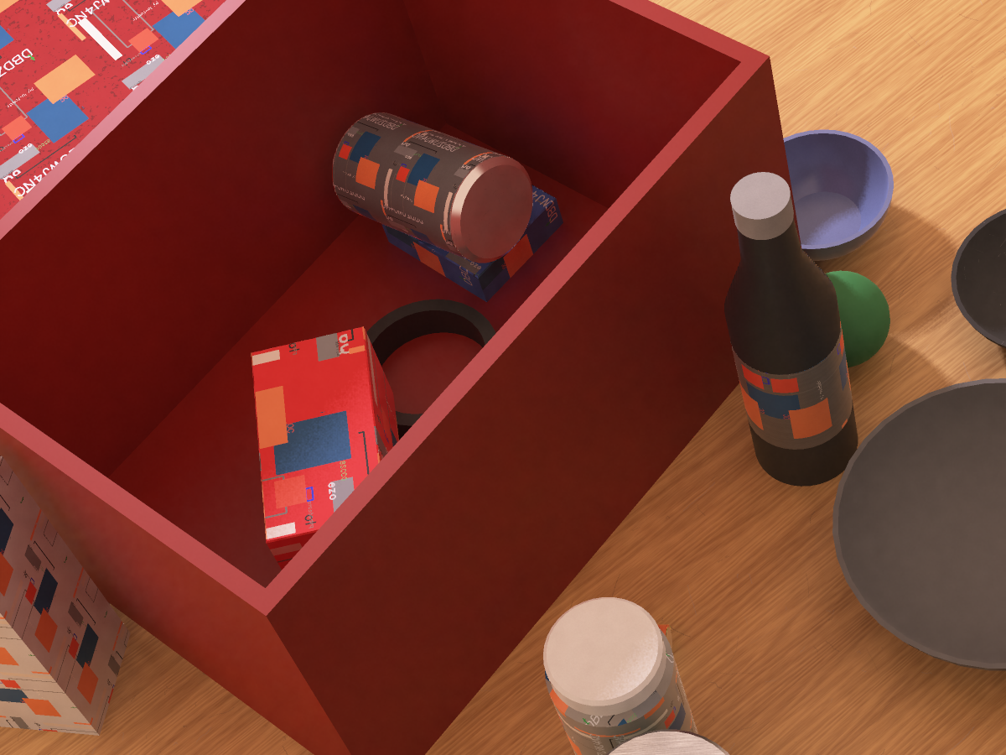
the bottle located at (787, 342) distance to camera: 119 centimetres.
sensor-to-point at (887, 442) distance: 127 centimetres.
measured depth of the jar located at (613, 675): 111 centimetres.
camera-to-bowl located at (837, 190) distance: 142 centimetres.
the can located at (432, 186) observed depth: 136 centimetres.
Euclidean the can located at (432, 186)–the bottle located at (787, 342): 27 centimetres.
farther one between the point at (593, 273) and the point at (147, 471): The point at (147, 471).
